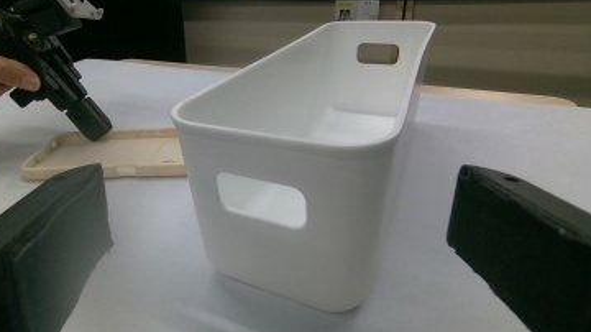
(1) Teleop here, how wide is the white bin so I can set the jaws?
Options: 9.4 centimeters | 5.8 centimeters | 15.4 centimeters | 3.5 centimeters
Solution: 9.4 centimeters
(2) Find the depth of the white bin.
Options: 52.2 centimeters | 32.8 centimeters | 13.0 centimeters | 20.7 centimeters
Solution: 13.0 centimeters
